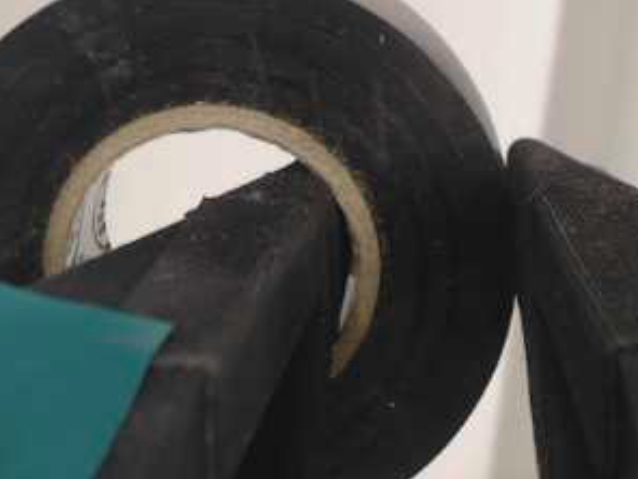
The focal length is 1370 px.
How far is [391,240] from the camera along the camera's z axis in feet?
0.454

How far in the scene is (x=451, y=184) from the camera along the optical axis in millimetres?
136

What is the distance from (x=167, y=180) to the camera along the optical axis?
269 millimetres

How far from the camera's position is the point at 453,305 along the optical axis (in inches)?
5.55

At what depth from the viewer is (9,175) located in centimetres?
13.8

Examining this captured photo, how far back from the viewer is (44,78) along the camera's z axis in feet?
0.440

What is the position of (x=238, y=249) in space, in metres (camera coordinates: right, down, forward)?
(-0.007, 0.001, 0.116)

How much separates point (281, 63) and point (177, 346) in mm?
47

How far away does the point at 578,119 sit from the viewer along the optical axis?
275mm

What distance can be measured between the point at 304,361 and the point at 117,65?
0.112ft

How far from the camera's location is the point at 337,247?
13.8 centimetres

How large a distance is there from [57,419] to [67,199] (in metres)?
0.061

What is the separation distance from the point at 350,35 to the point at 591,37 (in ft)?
0.498

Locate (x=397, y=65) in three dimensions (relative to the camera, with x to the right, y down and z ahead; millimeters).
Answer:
(8, -17, 132)

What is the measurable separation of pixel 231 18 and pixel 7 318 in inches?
2.05

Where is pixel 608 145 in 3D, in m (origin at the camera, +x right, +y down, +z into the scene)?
(0.059, -0.019, 0.274)

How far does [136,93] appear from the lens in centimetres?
13.4
